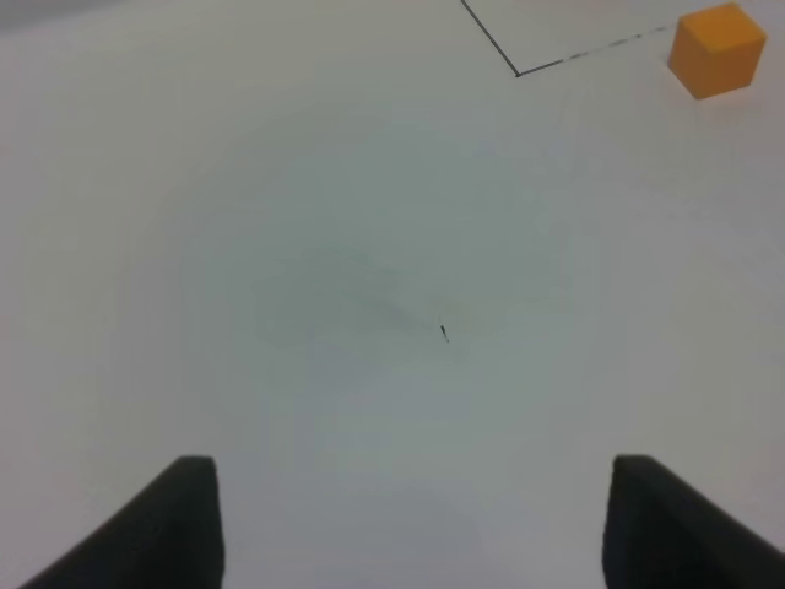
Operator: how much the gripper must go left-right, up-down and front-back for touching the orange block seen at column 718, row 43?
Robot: 19.7 centimeters right / 3.9 centimeters up / 38.8 centimeters forward
